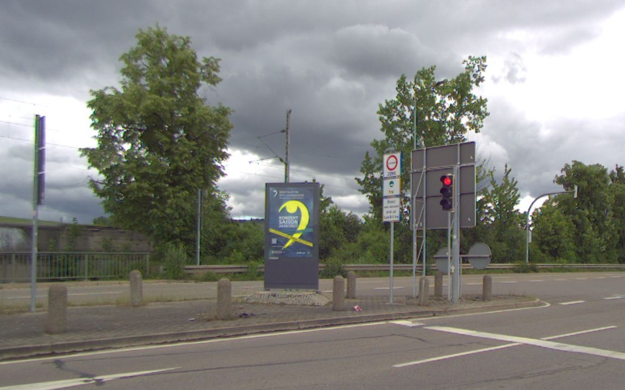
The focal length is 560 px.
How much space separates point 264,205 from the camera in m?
14.7

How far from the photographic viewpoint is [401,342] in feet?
27.6

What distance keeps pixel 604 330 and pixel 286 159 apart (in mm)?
27904

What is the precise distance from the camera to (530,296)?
599 inches

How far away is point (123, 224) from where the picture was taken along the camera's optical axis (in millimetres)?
26123

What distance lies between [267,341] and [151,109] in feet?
60.6

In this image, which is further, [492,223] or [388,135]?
[492,223]

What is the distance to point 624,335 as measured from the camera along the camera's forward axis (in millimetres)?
8870

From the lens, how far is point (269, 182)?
582 inches

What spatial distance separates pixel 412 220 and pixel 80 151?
48.6 ft

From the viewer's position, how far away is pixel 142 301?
1281 cm

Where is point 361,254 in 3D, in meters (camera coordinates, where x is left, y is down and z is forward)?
(-2.81, 3.25, 31.73)

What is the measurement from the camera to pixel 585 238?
51.1 m

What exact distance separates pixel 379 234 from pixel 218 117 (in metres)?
12.0

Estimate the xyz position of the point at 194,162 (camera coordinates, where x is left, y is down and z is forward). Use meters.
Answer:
(5.00, -1.31, 25.75)

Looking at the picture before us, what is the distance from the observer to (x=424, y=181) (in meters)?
16.6

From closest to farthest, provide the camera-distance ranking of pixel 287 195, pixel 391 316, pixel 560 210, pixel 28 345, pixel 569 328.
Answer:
pixel 28 345 → pixel 569 328 → pixel 391 316 → pixel 287 195 → pixel 560 210

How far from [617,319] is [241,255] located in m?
18.8

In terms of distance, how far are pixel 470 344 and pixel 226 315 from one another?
4.53 metres

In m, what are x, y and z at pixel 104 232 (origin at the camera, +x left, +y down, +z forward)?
(10.09, 1.86, 29.56)

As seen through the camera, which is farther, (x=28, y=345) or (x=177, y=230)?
(x=177, y=230)

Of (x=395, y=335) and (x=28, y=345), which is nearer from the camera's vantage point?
(x=28, y=345)

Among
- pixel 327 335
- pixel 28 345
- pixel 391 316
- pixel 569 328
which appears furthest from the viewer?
pixel 391 316
